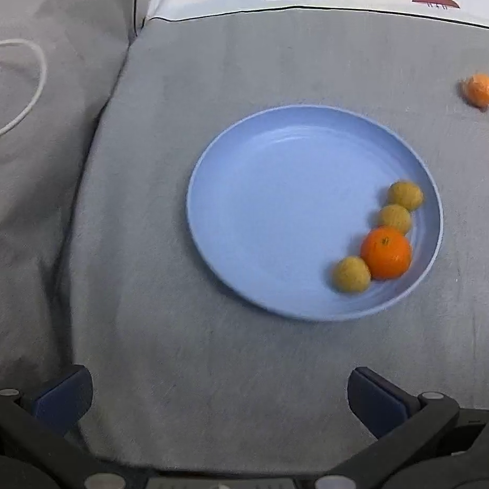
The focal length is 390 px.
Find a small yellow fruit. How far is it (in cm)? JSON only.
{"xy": [352, 276], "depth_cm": 25.7}
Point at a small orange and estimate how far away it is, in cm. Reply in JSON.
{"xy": [387, 252], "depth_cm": 25.4}
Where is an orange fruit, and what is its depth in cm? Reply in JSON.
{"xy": [481, 90], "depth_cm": 32.0}
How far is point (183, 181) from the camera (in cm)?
33.1
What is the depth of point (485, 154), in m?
0.31
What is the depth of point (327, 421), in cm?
24.4
